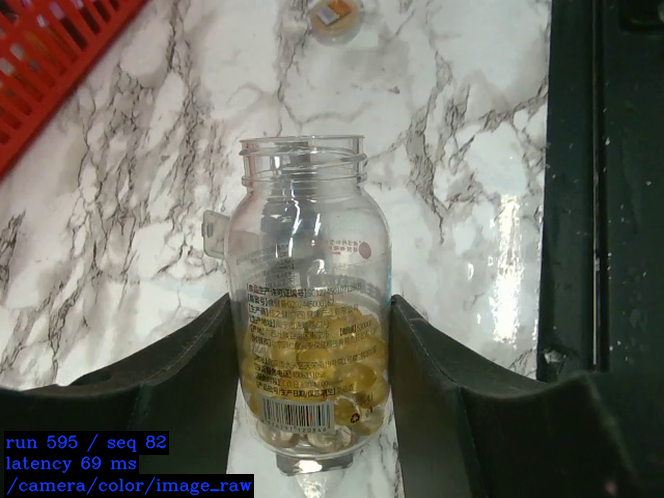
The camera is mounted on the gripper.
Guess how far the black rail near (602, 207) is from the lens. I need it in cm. 25.7 centimetres from the camera.
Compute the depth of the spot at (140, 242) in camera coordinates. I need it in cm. I'd say 29.0 centimetres.
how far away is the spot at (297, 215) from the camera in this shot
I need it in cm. 10.8 centimetres or so.
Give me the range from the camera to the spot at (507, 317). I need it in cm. The spot at (507, 317) sits about 23.8 centimetres away.
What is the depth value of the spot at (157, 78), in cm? I'd estimate 34.3 centimetres.
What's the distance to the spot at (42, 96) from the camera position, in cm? Somewhere near 32.4 centimetres.
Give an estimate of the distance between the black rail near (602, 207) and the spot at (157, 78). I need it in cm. About 35.3 centimetres apart.
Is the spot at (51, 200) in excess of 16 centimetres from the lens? yes
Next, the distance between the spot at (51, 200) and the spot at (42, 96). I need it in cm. They're about 8.7 centimetres apart.
